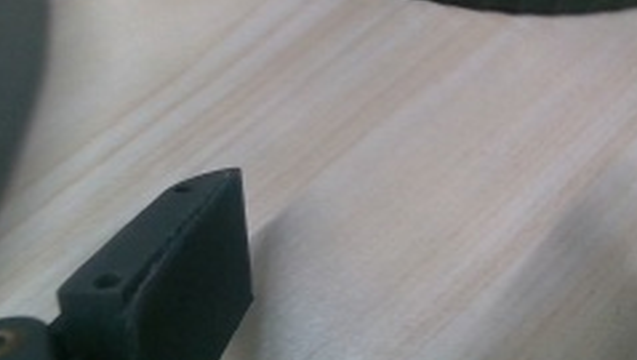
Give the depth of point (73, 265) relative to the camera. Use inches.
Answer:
Approx. 4.4 in.
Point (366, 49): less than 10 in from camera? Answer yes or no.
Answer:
Yes.
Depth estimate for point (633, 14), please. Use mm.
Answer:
Approx. 132 mm.
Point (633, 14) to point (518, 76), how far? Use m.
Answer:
Approx. 0.037 m.
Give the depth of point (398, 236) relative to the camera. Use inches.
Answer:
Approx. 4.3 in.
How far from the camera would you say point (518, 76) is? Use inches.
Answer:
Approx. 4.9 in.
